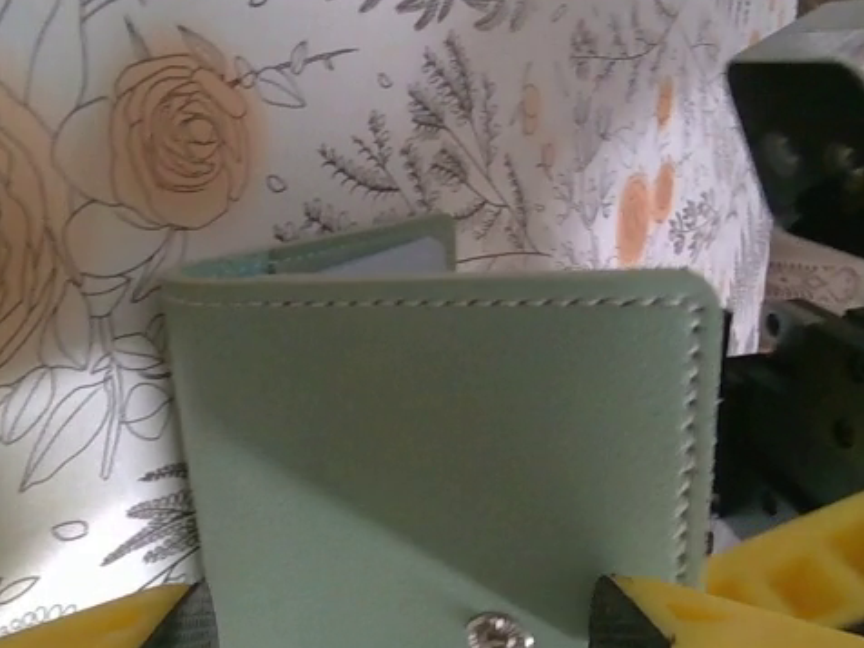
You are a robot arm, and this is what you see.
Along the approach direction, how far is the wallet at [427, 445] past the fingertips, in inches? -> 0.6
